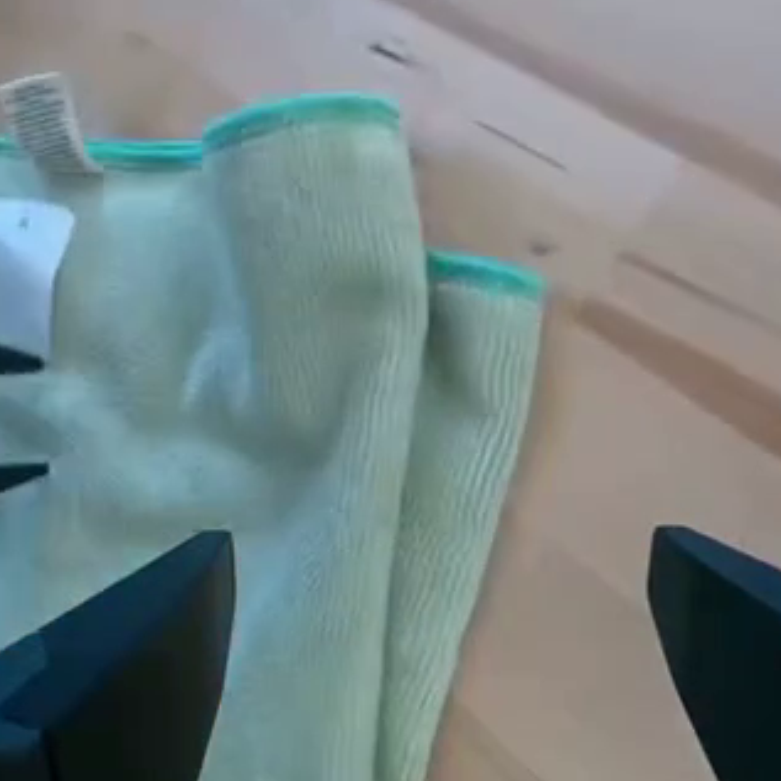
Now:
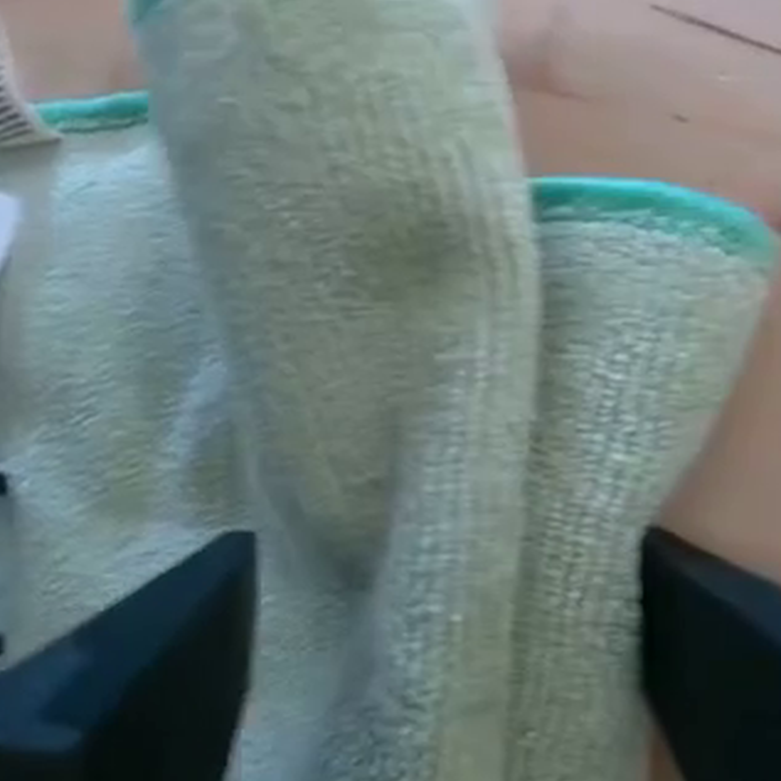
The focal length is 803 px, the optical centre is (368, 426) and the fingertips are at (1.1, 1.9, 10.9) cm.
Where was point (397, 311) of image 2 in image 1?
[352, 323]
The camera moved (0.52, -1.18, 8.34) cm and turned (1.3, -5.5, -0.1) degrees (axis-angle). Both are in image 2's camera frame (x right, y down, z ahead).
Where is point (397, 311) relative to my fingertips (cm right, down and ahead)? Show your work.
In image 1: (352, 323)
Lens distortion: too large to triangulate
Estimated depth ≈ 10.5 cm
Right of the camera = (x − centre x) × depth ÷ focal length = (397 − 368) × 10.5 ÷ 803 = 0.4 cm
Down from the camera = (y − centre y) × depth ÷ focal length = (311 − 426) × 10.5 ÷ 803 = -1.5 cm
From the fingertips = (right, down, depth) − fingertips = (0.4, -1.5, 10.5) − (1.1, 1.9, 10.9) = (-0.7, -3.4, -0.4) cm
Is that point where the fingertips would close? no
